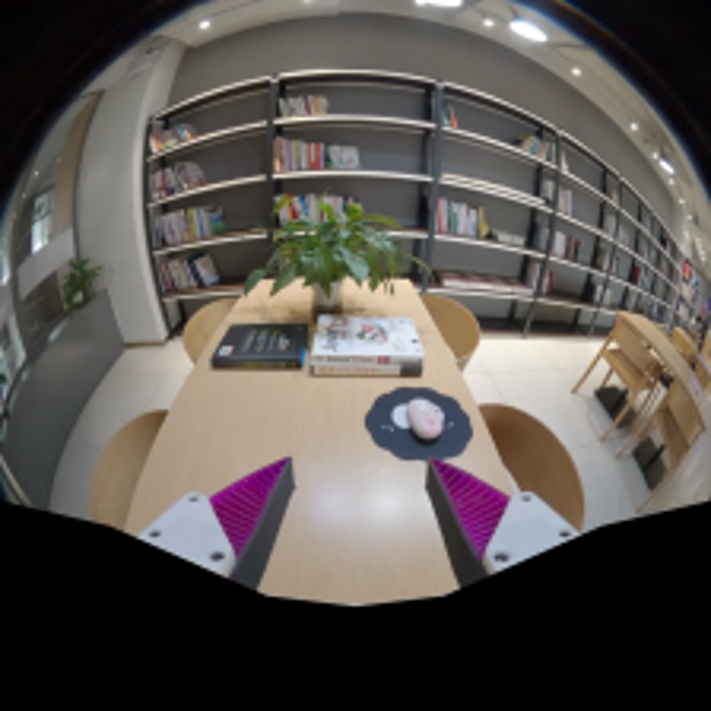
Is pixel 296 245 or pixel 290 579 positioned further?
pixel 296 245

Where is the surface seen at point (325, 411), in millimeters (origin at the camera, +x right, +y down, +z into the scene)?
(-64, 117, 567)

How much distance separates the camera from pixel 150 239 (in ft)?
5.405

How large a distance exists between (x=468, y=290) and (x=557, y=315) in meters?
1.469

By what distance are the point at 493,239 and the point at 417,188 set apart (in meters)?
0.749

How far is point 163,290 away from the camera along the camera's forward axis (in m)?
2.014

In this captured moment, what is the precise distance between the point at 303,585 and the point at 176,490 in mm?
281

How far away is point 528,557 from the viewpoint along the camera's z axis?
0.054 m

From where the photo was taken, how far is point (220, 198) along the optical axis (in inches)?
71.23

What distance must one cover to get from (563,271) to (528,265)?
0.557 metres

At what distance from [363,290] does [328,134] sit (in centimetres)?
147.3

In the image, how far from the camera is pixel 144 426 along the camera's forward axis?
1.771ft

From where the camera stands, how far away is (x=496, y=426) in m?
0.635

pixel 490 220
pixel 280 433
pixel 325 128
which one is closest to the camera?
pixel 280 433

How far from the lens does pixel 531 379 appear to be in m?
1.861

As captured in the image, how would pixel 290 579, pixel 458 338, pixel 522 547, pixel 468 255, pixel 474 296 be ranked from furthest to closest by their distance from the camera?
pixel 474 296 > pixel 468 255 > pixel 458 338 > pixel 290 579 > pixel 522 547

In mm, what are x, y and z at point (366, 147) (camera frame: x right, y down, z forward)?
(78, -1543, 1643)

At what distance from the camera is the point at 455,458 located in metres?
0.473

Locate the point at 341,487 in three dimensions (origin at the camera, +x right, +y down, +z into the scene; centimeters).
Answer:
(-2.5, 22.1, 42.7)

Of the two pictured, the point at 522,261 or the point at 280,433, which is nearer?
the point at 280,433

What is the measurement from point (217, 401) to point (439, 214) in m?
1.937

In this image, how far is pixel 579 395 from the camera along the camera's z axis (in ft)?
5.515

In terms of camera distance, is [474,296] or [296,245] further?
[474,296]
